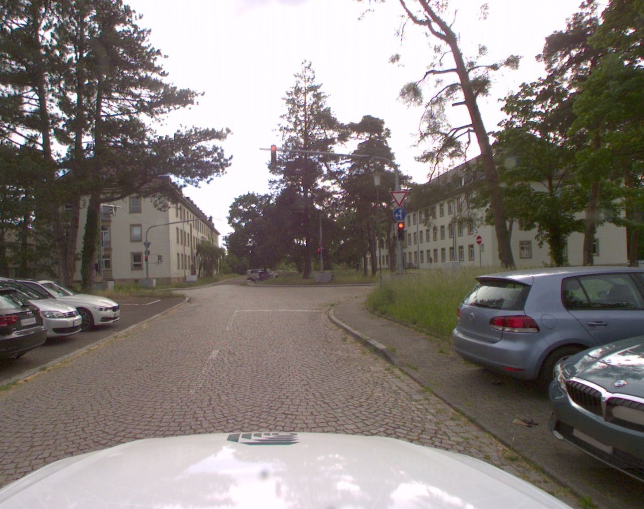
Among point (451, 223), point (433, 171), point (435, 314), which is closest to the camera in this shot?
point (435, 314)

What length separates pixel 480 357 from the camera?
5.63 metres

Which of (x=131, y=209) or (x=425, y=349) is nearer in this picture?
(x=425, y=349)

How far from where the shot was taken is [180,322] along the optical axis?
12628 mm

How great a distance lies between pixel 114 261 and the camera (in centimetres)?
4973

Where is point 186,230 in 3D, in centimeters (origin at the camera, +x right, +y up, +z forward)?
(-2091, 367, 6286)

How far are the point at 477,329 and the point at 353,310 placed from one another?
9.42 metres

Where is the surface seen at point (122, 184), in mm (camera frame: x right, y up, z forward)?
(-11502, 3981, 23217)

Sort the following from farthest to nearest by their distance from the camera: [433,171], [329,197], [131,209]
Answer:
1. [131,209]
2. [329,197]
3. [433,171]

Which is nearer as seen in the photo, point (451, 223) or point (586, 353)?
point (586, 353)

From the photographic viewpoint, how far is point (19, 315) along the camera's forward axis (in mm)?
6532

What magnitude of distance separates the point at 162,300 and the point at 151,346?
1496 cm

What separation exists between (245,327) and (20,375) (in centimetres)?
579

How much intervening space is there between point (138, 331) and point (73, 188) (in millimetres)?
10967

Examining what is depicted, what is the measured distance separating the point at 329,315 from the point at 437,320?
4.97m

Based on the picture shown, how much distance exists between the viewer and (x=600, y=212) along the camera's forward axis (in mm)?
29671

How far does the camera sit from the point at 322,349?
829cm

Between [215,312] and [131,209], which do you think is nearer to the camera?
[215,312]

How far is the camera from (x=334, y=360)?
7199mm

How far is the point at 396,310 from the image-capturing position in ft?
39.7

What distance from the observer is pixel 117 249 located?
49.9 meters

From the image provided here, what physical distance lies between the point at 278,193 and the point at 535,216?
2782cm

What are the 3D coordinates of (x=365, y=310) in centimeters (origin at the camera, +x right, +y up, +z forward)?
(137, -190, 1508)
